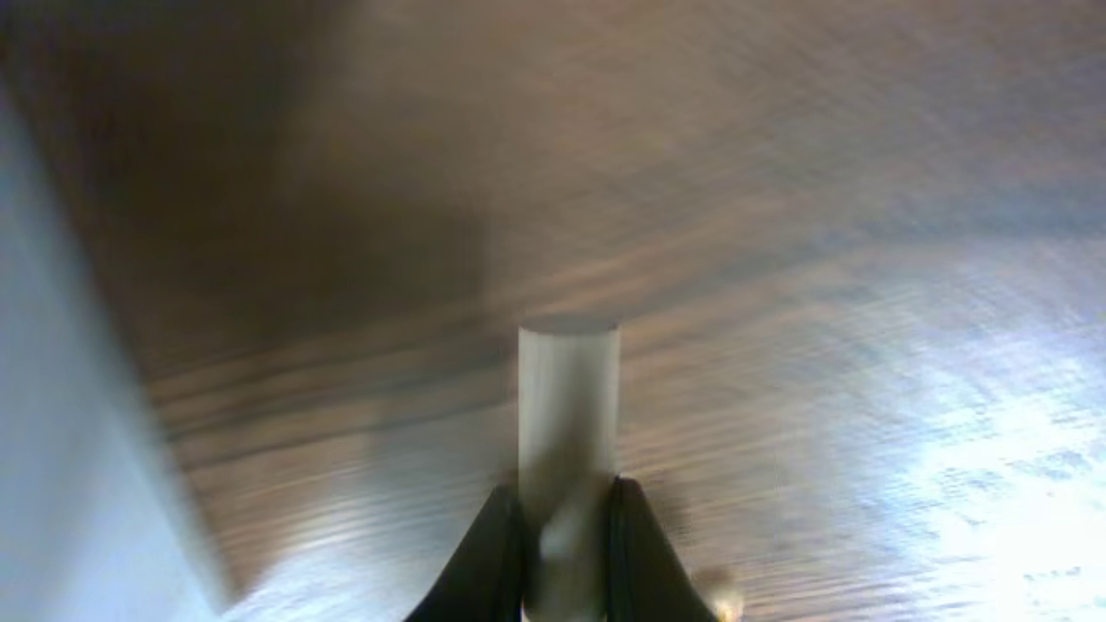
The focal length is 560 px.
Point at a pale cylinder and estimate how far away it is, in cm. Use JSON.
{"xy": [565, 342], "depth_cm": 8.5}
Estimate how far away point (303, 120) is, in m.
0.135
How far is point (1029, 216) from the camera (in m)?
0.112
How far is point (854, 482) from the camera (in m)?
0.128
